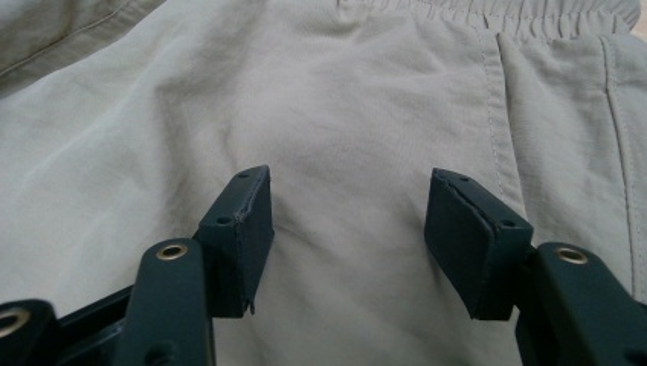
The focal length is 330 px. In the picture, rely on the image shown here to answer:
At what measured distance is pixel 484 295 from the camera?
0.07 m

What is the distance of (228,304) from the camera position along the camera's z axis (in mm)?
76

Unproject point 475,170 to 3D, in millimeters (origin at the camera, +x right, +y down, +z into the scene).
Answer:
(65, -5, 141)

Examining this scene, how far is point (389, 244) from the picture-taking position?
128mm

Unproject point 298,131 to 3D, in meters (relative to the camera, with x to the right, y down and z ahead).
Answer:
(-0.011, -0.024, 0.155)

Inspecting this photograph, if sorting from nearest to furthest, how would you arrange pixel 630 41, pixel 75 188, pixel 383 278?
pixel 383 278 < pixel 75 188 < pixel 630 41

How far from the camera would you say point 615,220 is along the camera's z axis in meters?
0.12

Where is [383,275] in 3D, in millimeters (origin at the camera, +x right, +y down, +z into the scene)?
(22, 34, 121)

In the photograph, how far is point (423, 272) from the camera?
12.0 centimetres

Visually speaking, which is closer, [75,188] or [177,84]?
[75,188]

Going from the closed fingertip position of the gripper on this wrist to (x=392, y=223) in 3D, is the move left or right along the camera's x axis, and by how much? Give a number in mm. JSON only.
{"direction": "right", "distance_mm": 19}

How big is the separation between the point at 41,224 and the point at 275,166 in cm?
9.8

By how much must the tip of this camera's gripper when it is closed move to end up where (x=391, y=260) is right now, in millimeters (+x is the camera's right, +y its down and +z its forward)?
(17, 22, 12)

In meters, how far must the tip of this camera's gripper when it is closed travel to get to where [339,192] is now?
0.03

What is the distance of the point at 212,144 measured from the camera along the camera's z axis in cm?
16.1

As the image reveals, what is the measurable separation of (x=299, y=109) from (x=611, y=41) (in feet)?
0.53

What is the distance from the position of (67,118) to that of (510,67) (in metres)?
0.23

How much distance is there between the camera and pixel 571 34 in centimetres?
17.6

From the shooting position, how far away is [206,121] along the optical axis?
16.7 centimetres

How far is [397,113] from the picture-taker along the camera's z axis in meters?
0.16

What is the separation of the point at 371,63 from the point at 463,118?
5.7cm

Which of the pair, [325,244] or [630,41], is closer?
[325,244]

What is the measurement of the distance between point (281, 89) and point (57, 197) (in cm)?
11.2

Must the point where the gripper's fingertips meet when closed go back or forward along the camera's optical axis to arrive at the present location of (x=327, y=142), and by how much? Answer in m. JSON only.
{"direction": "forward", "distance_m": 0.041}

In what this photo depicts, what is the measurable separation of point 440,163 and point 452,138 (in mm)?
18

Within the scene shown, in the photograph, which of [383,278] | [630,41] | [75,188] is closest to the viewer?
[383,278]

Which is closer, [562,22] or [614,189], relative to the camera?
[614,189]
